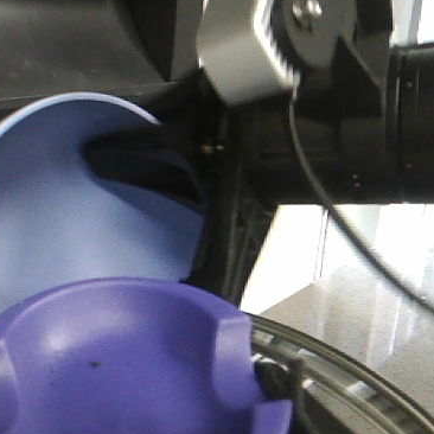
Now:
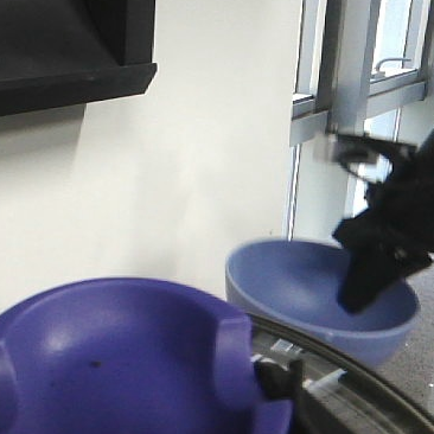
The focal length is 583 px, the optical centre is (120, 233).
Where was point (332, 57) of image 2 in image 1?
hidden
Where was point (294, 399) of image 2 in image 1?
on the gripper
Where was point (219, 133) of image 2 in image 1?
hidden
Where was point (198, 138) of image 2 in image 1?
hidden
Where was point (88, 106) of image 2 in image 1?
hidden
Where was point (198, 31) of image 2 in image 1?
hidden
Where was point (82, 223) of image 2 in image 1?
hidden
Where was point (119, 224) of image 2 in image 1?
hidden
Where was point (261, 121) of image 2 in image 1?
hidden
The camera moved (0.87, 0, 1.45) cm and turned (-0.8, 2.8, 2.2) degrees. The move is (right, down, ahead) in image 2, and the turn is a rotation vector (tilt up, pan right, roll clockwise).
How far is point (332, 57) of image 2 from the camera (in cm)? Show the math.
Match in image 1: hidden, so can't triangulate
Depth ≈ 150.4 cm
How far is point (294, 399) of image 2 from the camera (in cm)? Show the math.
Match in image 1: it moves with the camera, so can't triangulate
Depth ≈ 9.6 cm
